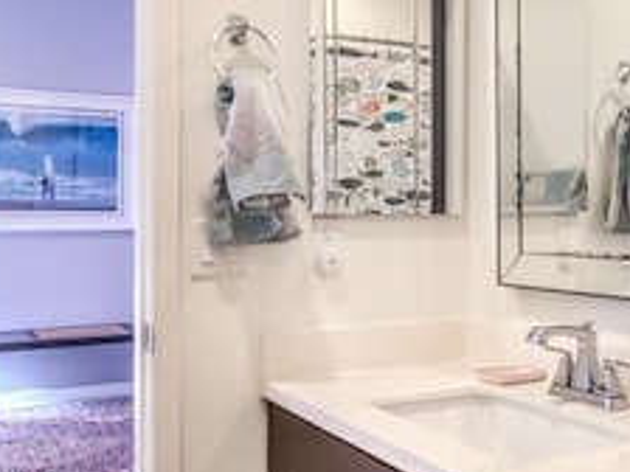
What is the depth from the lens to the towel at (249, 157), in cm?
146.5
